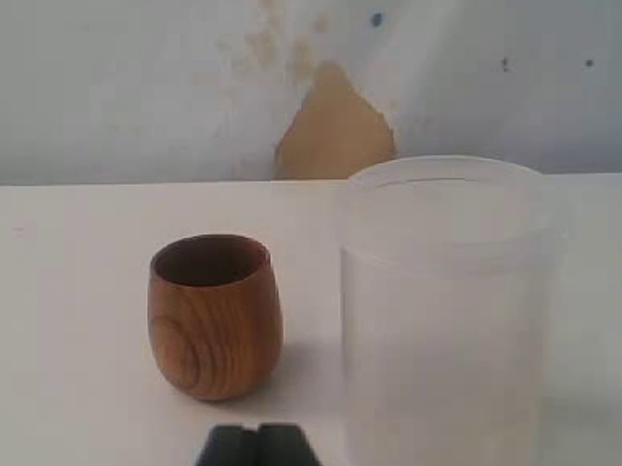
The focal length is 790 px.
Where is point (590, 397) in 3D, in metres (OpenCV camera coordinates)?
(0.153, 0.091, 0.454)

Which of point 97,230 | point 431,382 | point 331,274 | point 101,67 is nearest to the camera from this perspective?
point 431,382

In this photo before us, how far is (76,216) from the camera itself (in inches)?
27.07

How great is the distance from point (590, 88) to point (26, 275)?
0.540 meters

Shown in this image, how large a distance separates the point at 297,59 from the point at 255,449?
2.215ft

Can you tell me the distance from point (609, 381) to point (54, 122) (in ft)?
1.800

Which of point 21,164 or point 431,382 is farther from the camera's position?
point 21,164

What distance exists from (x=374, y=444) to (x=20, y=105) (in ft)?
1.777

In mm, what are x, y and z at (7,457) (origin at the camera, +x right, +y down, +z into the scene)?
(-158, 117, 403)

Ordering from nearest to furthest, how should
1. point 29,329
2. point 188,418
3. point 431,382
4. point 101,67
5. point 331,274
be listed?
point 431,382
point 188,418
point 29,329
point 331,274
point 101,67

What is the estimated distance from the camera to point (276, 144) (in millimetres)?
790

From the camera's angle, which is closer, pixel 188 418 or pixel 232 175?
pixel 188 418

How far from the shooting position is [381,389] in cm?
35.1

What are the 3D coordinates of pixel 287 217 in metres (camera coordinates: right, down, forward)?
(-0.020, -0.013, 0.680)

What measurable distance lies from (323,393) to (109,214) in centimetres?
31.9

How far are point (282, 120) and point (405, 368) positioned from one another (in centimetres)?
47.7

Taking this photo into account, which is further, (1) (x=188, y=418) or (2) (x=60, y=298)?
(2) (x=60, y=298)

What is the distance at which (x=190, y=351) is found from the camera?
0.415m

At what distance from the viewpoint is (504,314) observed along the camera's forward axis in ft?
1.048

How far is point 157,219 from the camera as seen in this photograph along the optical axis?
67.8cm

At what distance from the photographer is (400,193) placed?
355 mm

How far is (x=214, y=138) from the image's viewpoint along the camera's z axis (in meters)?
0.783

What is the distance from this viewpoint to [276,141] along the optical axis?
31.02 inches
